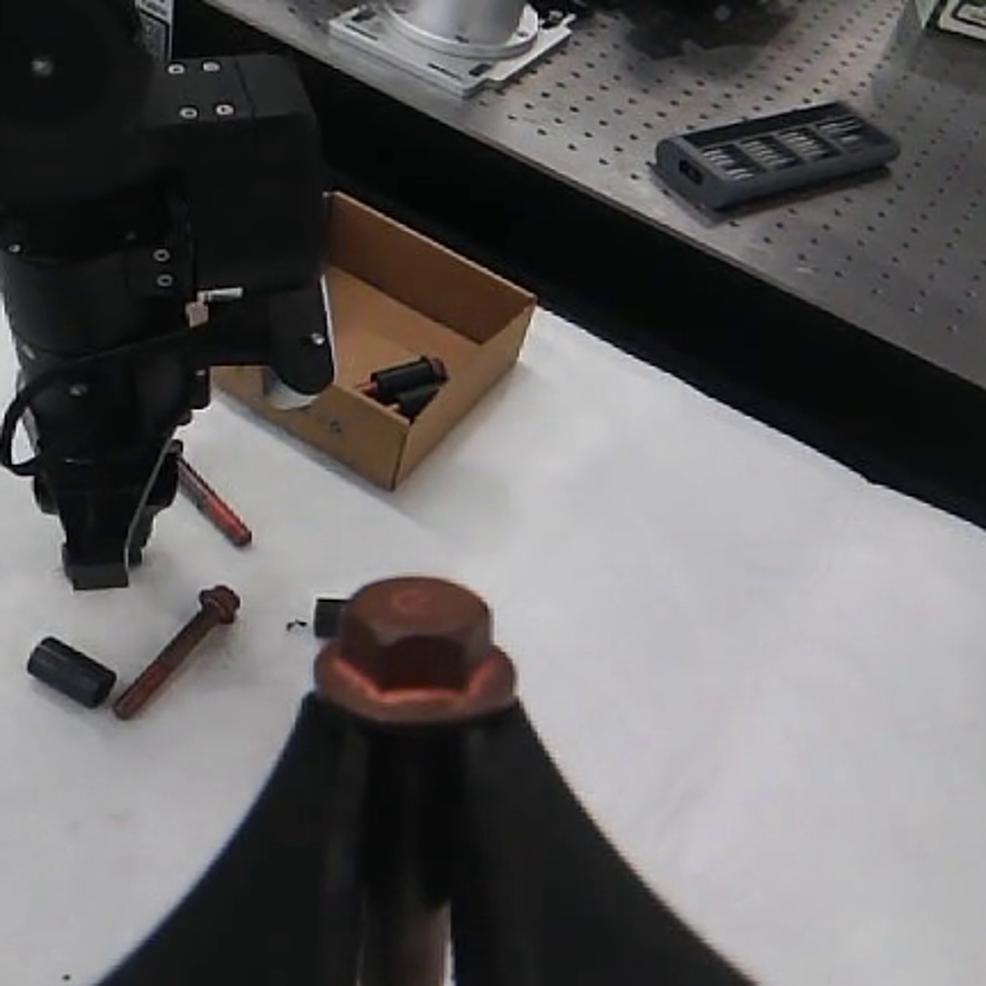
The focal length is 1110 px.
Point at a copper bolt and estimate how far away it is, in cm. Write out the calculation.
Pixel: (220, 602)
Endpoints: (113, 709), (231, 591)
Span in the image = √((231 − 113)² + (709 − 591)²) = 167 px
Physical span ≈ 7.4 cm
Depth = focal length × physical span / span in the image = 1110 × 7.4 / 167 = 49.2 cm
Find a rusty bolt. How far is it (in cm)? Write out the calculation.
Pixel: (412, 657)
Endpoints: (325, 649), (499, 649)
Span in the image = 499 − 325 = 174 px
Physical span ≈ 1.7 cm
Depth = focal length × physical span / span in the image = 1110 × 1.7 / 174 = 10.8 cm
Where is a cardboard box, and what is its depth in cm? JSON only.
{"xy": [408, 298], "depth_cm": 71.2}
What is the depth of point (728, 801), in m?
0.510
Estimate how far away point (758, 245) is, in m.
0.711
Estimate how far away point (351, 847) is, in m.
0.080
